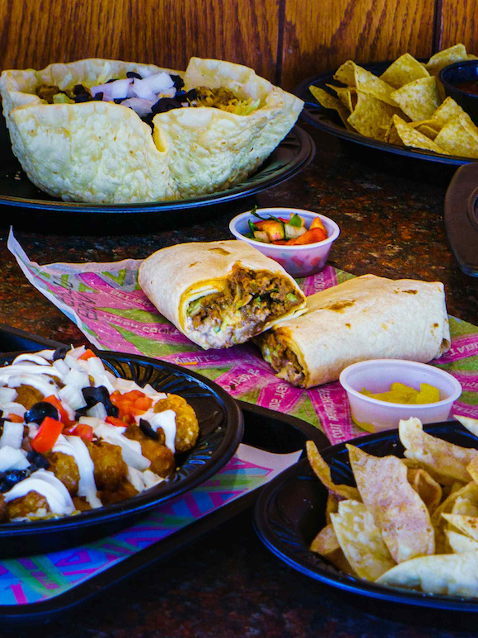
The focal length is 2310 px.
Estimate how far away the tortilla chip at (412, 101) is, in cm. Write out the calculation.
Edges: (390, 96), (435, 81)
True size ≈ 2.9 cm
Size in pixels = √((435 - 390)² + (96 - 81)²) = 47 px
Depth = focal length × true size / size in pixels = 2310 × 2.9 / 47 = 142.5 cm
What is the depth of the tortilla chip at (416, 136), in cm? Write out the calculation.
Edges: (393, 116), (444, 153)
True size ≈ 3.7 cm
Size in pixels = √((444 - 393)² + (153 - 116)²) = 63 px
Depth = focal length × true size / size in pixels = 2310 × 3.7 / 63 = 135.7 cm
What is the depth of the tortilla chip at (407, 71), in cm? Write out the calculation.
Edges: (381, 79), (422, 63)
True size ≈ 2.8 cm
Size in pixels = √((422 - 381)² + (79 - 63)²) = 44 px
Depth = focal length × true size / size in pixels = 2310 × 2.8 / 44 = 147.0 cm
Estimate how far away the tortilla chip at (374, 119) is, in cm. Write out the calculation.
Edges: (351, 113), (389, 128)
True size ≈ 2.5 cm
Size in pixels = √((389 - 351)² + (128 - 113)²) = 41 px
Depth = focal length × true size / size in pixels = 2310 × 2.5 / 41 = 140.9 cm
